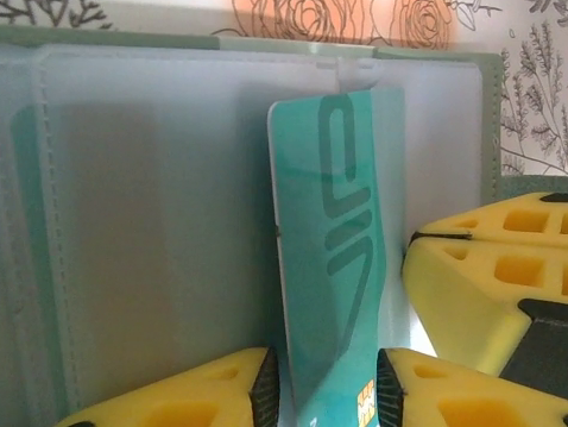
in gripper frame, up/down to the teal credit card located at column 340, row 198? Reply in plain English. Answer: On the wrist cam picture, the teal credit card is away from where the fingers aim, vertically, by 31 mm up.
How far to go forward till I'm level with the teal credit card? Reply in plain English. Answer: The remaining forward travel before the fingers are even with the teal credit card is 16 mm.
